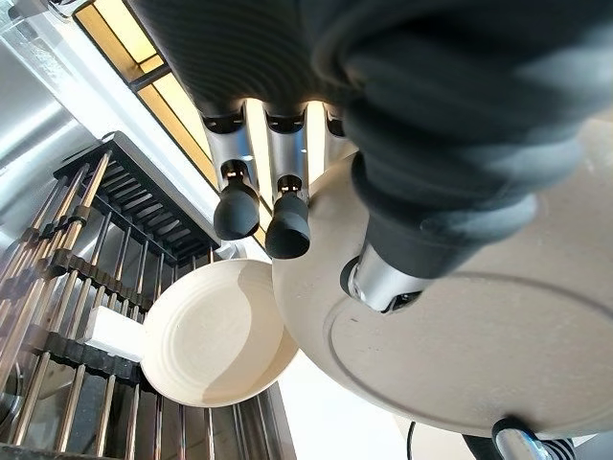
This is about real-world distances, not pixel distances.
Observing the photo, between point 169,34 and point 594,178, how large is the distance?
4.51 inches

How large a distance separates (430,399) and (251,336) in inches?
12.31

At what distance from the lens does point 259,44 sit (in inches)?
2.46

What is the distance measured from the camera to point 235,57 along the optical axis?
6.7cm

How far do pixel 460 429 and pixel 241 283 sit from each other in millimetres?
375

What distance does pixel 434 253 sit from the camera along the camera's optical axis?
0.072 metres

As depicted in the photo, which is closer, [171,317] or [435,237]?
[435,237]

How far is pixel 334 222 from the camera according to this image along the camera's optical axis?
0.122 metres

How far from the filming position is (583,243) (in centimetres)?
9.7

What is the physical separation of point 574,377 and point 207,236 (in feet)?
2.188

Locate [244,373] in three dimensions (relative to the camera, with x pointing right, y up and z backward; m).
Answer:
(-0.092, -0.169, -0.403)

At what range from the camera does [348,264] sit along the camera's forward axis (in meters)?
0.128

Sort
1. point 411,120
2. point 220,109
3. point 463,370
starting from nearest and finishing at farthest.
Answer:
point 411,120 < point 220,109 < point 463,370

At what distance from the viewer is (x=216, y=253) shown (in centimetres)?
71.5

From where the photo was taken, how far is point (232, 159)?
0.112 m

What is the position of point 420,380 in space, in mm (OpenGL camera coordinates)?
(61, -76, -171)

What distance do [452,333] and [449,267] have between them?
0.245ft

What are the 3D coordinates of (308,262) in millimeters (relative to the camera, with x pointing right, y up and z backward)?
(-2, -7, -138)

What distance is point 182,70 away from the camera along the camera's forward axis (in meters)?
0.072

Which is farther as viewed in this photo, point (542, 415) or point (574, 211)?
point (542, 415)

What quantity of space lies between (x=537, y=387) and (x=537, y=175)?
0.143m

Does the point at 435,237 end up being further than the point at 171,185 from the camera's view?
No

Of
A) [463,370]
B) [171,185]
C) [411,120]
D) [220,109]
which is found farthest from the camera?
[171,185]
